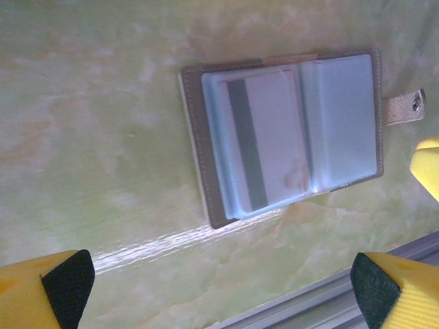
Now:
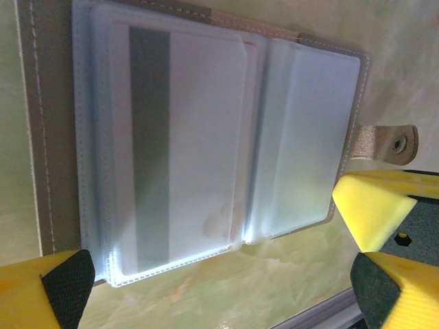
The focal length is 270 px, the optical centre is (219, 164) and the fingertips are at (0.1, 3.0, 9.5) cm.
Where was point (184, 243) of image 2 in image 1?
[275, 193]
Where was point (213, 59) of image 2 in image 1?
[268, 85]
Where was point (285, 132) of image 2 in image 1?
[325, 118]
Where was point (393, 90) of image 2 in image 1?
[413, 65]
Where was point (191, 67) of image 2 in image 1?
[258, 93]
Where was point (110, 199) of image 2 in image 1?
[231, 170]
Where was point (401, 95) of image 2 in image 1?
[423, 66]
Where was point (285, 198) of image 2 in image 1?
[336, 160]
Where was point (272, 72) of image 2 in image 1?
[305, 82]
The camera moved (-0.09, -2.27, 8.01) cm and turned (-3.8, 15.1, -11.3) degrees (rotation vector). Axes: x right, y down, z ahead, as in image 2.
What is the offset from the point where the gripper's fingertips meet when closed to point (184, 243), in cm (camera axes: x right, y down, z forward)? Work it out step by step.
Same point in image 1: (275, 193)
Lens distortion: small
With the camera's turn undone = (275, 193) rotated by (3.8, -15.1, 11.3) degrees = (199, 178)
Parallax in y = 178 - 243 = -65 px
Pixels from centre = 178 - 164 = 14 px
Depth = (focal length × move down - pixels from centre × move ahead) / parallax = (270 × (-2.27) - 14 × 8.01) / (-65) = (-612.9 - 112.14) / (-65) = -725.04 / (-65) = 11.2 cm
Right of the camera = (x - centre x) × depth / focal length = (184 - 219) × 11.2 / 270 = -1.5 cm
Down from the camera = (y - centre y) × depth / focal length = (243 - 164) × 11.2 / 270 = 3.3 cm
From the fingertips = (right, down, depth) - fingertips = (-1.5, 3.3, 11.2) - (0.1, 3.0, 9.5) = (-1.6, 0.3, 1.7) cm
Between the fingers? maybe
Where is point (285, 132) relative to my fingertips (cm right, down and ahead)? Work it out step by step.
Same point in image 1: (325, 118)
Lens distortion: small
With the camera's turn undone = (325, 118) rotated by (3.8, -15.1, 11.3) degrees = (258, 117)
Parallax in x = 258 - 285 = -27 px
Pixels from centre = 258 - 219 = 39 px
Depth = (focal length × move right - pixels from centre × move ahead) / parallax = (270 × (-0.09) - 39 × 8.01) / (-27) = (-24.3 - 312.39) / (-27) = -336.69 / (-27) = 12.5 cm
Right of the camera = (x - centre x) × depth / focal length = (285 - 219) × 12.5 / 270 = 3.1 cm
Down from the camera = (y - centre y) × depth / focal length = (132 - 164) × 12.5 / 270 = -1.5 cm
From the fingertips = (right, down, depth) - fingertips = (3.1, -1.5, 12.5) - (0.1, 3.0, 9.5) = (3.0, -4.5, 3.0) cm
Between the fingers? no
